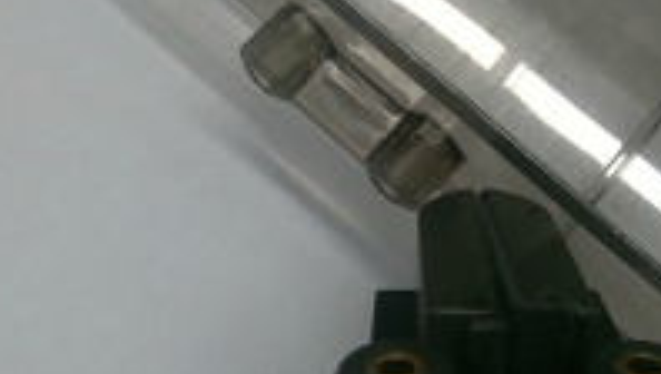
[request] So how far away from us is the spot at (x=442, y=302) in this picture in metres?
[reply] 0.073
[request] Depth to the spot at (x=198, y=185), please. (in metres)
[reply] 0.119
[request] Which one is deeper in the image, the spot at (x=459, y=315) or the spot at (x=232, y=252)?
[reply] spot at (x=232, y=252)
[request] What's the length of the vector from the spot at (x=181, y=128) to the spot at (x=459, y=315) in metres?
[reply] 0.067
[request] How far is the spot at (x=181, y=128) from me, looking through this camera in metres?
[reply] 0.122
[request] Let me know whether the spot at (x=655, y=135) is farther from the camera than 0.066 m.
[reply] yes
